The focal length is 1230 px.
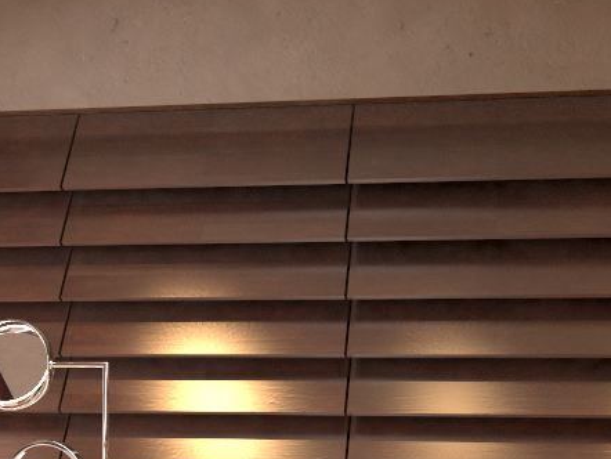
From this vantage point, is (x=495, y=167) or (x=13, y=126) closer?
(x=495, y=167)

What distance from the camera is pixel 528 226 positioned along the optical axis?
3911 millimetres

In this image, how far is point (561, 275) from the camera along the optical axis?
389 cm

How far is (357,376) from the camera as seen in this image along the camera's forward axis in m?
4.01

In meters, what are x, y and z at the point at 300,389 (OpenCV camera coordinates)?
(-0.02, 0.53, 4.02)

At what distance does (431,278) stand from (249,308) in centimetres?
63

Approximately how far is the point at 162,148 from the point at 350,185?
659mm

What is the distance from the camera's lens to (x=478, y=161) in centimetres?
398

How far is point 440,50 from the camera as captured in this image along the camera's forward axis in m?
4.09

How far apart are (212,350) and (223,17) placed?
3.72 feet

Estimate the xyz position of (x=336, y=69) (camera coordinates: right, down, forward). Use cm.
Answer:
(10, -53, 415)

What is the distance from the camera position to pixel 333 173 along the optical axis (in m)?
4.05

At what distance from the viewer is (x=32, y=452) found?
13.6ft

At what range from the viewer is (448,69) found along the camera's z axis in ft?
13.4

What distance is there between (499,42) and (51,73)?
155cm

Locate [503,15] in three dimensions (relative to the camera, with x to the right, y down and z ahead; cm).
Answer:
(65, -69, 407)

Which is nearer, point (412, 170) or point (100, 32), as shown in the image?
point (412, 170)

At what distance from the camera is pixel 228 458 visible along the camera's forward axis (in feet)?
13.2

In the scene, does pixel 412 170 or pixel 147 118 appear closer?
pixel 412 170

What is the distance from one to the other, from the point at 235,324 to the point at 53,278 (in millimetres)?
660

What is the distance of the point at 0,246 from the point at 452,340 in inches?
64.2
